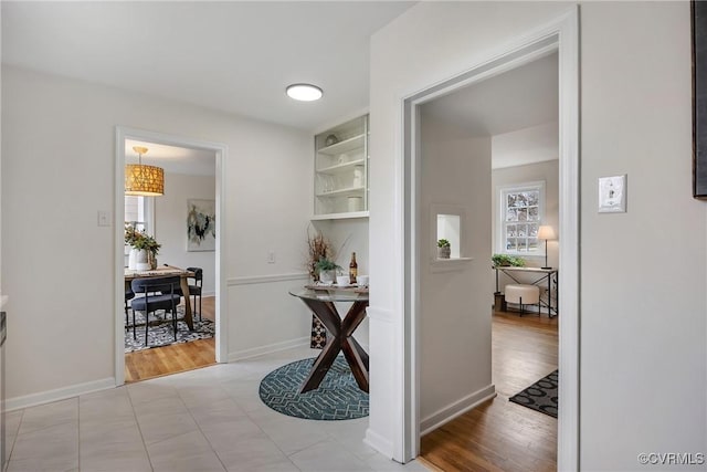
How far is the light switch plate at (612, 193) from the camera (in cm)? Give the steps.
Endpoints: (612, 175), (612, 213)
Real span ≈ 12.2 cm
Span in pixels = 213 - 175 = 38 px
Focal length ≈ 370 px
Depth = focal length × real span / span in pixels = 370 × 12.2 / 38 = 118.8 cm
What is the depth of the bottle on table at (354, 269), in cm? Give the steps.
Endpoints: (353, 252), (353, 283)
Real span ≈ 29.9 cm
Span in pixels = 283 - 252 = 31 px
Depth = focal length × real span / span in pixels = 370 × 29.9 / 31 = 356.9 cm
